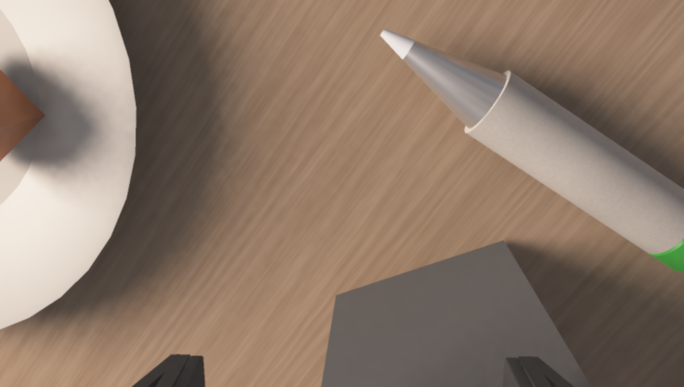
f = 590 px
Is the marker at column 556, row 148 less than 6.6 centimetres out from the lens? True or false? false
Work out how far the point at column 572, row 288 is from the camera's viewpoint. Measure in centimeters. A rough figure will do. 17
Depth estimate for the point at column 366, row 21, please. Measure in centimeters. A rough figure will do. 16
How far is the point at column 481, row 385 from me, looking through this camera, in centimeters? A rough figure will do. 11
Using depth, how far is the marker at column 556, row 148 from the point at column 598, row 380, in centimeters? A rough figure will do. 8
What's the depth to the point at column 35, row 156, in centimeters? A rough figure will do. 17
